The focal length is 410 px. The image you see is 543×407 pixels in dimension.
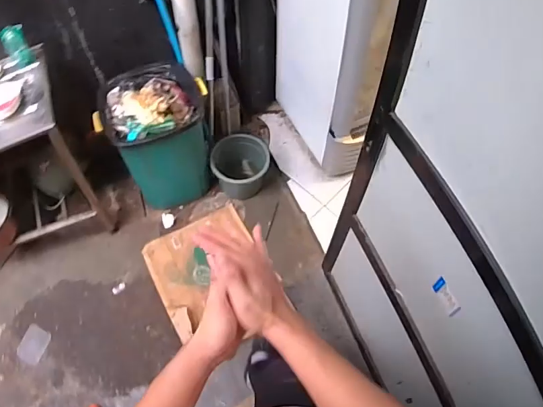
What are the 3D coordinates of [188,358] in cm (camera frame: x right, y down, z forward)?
(-9.1, 18.4, 45.2)

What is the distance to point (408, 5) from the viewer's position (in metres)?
0.624

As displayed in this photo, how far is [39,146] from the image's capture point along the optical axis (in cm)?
144.5

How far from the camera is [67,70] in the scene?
146.0 centimetres

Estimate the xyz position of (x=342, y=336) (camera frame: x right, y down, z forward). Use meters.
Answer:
(0.277, 0.508, 1.500)

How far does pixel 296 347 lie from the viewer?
0.471m

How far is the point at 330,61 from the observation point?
138.6cm

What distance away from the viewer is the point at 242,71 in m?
1.761

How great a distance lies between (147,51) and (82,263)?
956 millimetres

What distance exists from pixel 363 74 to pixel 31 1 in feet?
3.996

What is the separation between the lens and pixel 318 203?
5.831ft

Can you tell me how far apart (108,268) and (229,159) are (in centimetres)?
71.6

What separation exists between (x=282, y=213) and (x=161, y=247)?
54.3 cm

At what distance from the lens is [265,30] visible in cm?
159.2

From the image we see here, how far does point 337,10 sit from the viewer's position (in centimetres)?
118.5

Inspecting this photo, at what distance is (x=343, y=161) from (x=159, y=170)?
2.468 ft

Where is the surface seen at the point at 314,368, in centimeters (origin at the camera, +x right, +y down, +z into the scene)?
(5.4, 19.5, 45.6)
